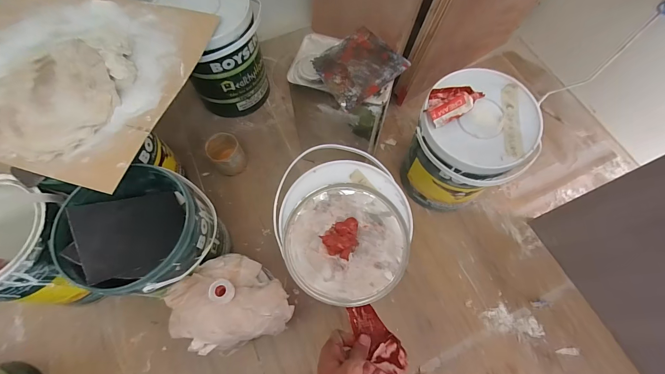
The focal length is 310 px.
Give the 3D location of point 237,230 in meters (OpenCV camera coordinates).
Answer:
(-0.189, 0.088, 0.612)

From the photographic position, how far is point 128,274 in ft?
1.32

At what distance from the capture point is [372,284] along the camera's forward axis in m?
0.35

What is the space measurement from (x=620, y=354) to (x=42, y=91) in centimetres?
101.6

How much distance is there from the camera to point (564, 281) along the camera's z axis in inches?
22.59

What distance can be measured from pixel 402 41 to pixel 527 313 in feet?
1.79

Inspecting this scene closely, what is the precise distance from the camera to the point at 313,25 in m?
0.79

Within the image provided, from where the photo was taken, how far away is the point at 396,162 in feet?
2.18

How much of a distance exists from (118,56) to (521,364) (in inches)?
32.38

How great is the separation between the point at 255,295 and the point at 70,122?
0.36 meters

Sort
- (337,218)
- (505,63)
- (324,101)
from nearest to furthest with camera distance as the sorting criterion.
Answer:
(337,218) < (324,101) < (505,63)

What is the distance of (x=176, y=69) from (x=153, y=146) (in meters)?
0.14

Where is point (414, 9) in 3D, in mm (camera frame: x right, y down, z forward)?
(139, -299, 518)

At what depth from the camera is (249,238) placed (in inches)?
24.09

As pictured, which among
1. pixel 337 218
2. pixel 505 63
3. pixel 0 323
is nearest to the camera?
pixel 337 218

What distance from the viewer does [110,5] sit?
535 millimetres

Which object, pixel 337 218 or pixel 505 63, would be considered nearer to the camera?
pixel 337 218

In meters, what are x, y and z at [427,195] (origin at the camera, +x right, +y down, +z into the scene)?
(0.181, 0.017, 0.583)

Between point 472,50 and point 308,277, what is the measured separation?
621mm

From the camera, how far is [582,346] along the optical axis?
532 millimetres

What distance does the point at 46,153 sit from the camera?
1.387 ft

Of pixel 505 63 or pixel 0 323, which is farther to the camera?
pixel 505 63

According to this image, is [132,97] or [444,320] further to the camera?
[444,320]
